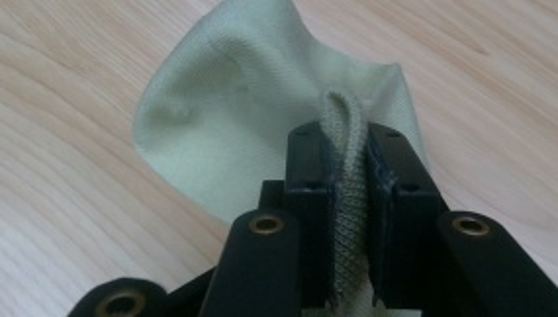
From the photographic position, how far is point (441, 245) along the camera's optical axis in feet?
0.22

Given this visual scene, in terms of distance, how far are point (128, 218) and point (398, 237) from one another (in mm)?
145

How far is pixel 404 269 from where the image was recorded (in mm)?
78

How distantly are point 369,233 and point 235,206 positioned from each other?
0.258ft

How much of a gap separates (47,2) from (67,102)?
60mm

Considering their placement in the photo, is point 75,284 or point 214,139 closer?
point 214,139

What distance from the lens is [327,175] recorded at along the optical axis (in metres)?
0.08

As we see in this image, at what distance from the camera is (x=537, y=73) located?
220 millimetres

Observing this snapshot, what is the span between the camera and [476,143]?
0.21 meters

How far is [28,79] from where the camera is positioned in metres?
0.21

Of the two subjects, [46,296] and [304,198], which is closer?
[304,198]

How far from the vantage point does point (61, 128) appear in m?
0.20

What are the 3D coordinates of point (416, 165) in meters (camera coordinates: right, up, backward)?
(0.027, -0.001, -0.084)

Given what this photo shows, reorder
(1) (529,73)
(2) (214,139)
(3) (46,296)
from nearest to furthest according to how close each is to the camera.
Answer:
1. (2) (214,139)
2. (3) (46,296)
3. (1) (529,73)

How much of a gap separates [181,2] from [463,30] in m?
0.15

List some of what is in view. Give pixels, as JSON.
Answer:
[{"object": "pale green sock", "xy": [259, 102]}]

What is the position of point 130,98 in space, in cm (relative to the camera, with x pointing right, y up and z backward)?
(-7.2, 2.9, -20.9)

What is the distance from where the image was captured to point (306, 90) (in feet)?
0.41
